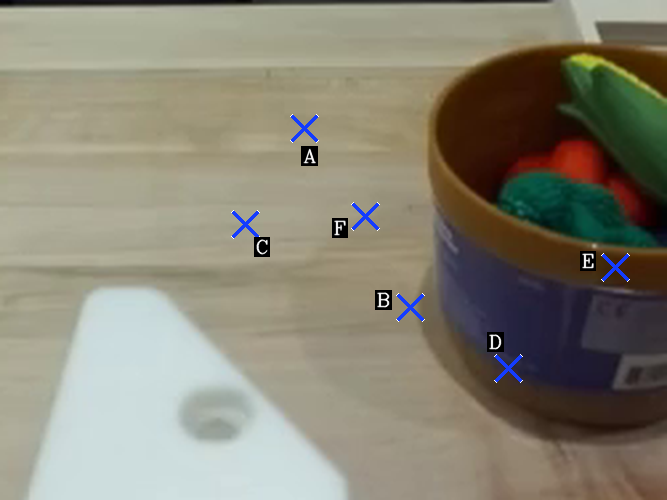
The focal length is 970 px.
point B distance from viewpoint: 42.3 cm
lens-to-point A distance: 53.3 cm
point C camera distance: 46.8 cm
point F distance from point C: 5.8 cm
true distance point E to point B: 13.4 cm
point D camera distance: 35.1 cm
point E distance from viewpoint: 30.2 cm
